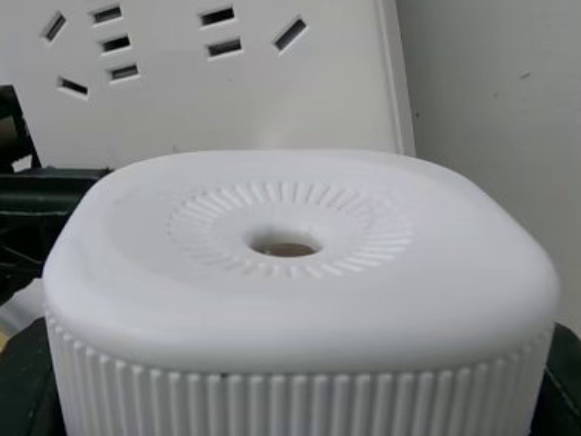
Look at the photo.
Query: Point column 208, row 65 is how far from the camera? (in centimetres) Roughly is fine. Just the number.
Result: 12
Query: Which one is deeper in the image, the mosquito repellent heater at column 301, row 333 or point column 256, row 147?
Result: point column 256, row 147
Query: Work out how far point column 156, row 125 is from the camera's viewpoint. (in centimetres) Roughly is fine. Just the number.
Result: 13
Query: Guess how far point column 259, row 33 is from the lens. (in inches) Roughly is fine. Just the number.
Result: 5
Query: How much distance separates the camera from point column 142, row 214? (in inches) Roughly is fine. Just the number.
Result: 3
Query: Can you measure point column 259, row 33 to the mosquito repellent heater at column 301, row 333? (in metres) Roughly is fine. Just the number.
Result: 0.08
